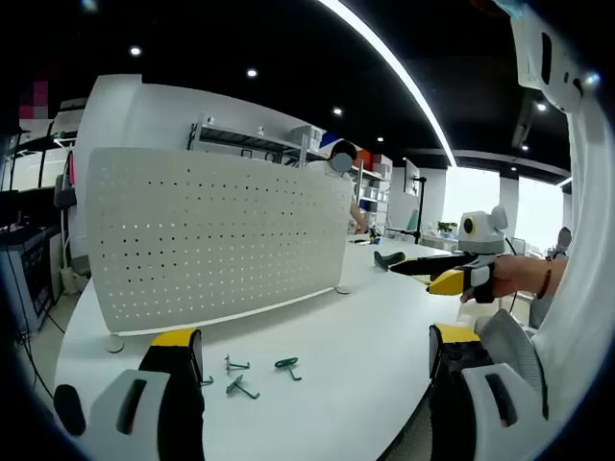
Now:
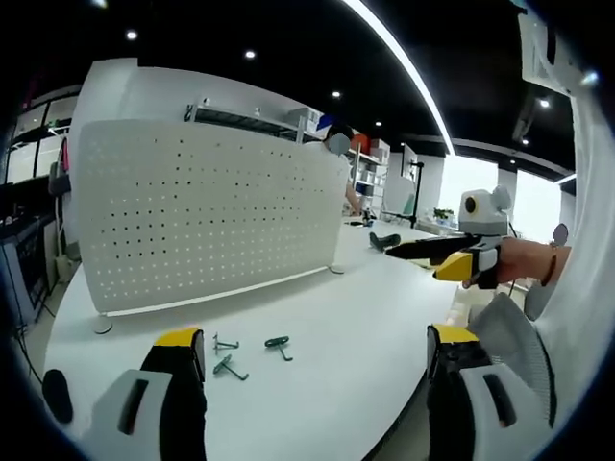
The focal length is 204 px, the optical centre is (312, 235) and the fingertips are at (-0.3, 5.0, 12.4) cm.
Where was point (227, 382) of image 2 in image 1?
[239, 401]
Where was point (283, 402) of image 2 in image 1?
[293, 419]
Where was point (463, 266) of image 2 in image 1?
[455, 282]
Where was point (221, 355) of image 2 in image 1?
[233, 376]
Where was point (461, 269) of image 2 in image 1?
[453, 285]
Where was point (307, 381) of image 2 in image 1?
[314, 399]
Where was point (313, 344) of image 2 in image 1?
[321, 364]
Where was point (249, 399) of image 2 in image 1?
[259, 416]
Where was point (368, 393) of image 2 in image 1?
[373, 408]
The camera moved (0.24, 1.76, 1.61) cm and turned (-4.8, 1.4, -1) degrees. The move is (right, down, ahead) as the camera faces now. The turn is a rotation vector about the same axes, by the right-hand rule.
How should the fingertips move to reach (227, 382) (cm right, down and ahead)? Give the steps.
Same point in image 1: (239, 401)
Lens distortion: too large to triangulate
Depth by eye ≈ 21.4 cm
Right of the camera ≈ -12.1 cm
Down from the camera ≈ 21.0 cm
Offset = (right, down, depth) - fingertips = (-12.1, 21.0, 21.4) - (-0.3, 5.0, 12.4) = (-11.8, 16.0, 9.0) cm
Between the fingers? no
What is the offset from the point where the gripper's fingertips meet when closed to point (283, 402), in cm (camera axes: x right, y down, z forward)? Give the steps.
Same point in image 1: (293, 419)
Lens distortion: too large to triangulate
Depth by eye ≈ 20.1 cm
Right of the camera ≈ -3.8 cm
Down from the camera ≈ 22.4 cm
Offset = (right, down, depth) - fingertips = (-3.8, 22.4, 20.1) - (-0.3, 5.0, 12.4) = (-3.5, 17.4, 7.7) cm
Between the fingers? no
